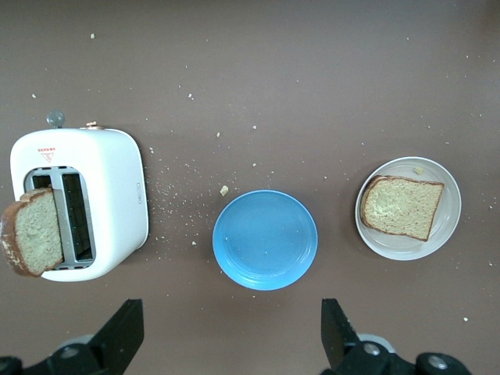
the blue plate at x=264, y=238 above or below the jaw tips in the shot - above
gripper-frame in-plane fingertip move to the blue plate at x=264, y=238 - 3.2 centimeters right, 6.7 centimeters down
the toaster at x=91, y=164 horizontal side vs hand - left
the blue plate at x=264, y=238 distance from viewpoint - 58.7 centimeters
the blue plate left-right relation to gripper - right
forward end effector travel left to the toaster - 25.4 centimeters
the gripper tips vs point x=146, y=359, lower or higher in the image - higher
